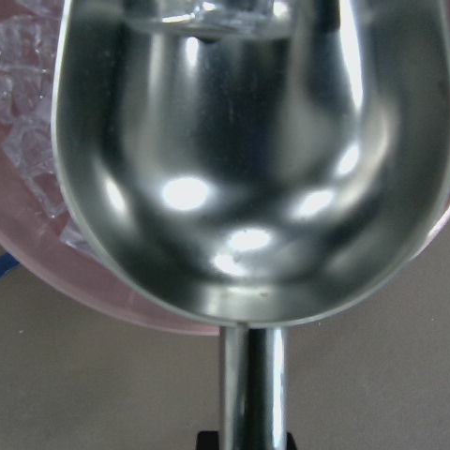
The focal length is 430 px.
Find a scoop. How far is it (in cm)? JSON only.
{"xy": [256, 171], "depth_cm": 12.4}
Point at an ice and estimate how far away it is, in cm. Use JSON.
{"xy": [22, 39], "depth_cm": 17.3}
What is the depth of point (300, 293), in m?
0.113
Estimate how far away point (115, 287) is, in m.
0.151
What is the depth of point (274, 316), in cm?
10.7
